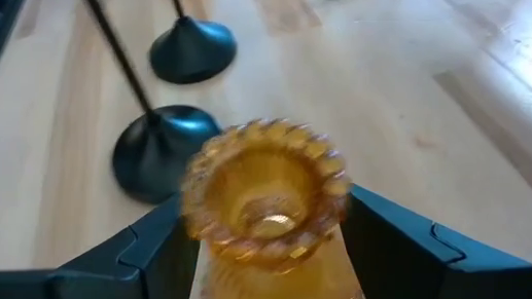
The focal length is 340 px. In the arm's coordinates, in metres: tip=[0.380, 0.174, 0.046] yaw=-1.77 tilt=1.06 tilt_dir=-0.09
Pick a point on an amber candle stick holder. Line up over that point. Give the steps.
Amber candle stick holder: at (262, 202)
Spot straight below the gripper: (278, 202)
Gap right in the picture ≈ -0.003 m
Gap up in the picture ≈ -0.010 m
Picture right, in the arm's axes = (cos(yaw), sin(yaw)) = (cos(-1.77), sin(-1.77)) = (-0.198, -0.980)
Picture up, in the arm's axes = (-sin(yaw), cos(yaw)) = (0.980, -0.198)
Move = gap right * picture right + gap up * picture up = -0.003 * (-0.198, -0.980) + (-0.010) * (0.980, -0.198) = (-0.009, 0.005) m
New position = tip + move = (0.380, 0.174) + (-0.009, 0.005) = (0.371, 0.179) m
Distance to move = sqrt((-0.009)^2 + 0.005^2) = 0.010 m
Lined up before the move (within 0.02 m)? 0.010 < 0.02, so yes
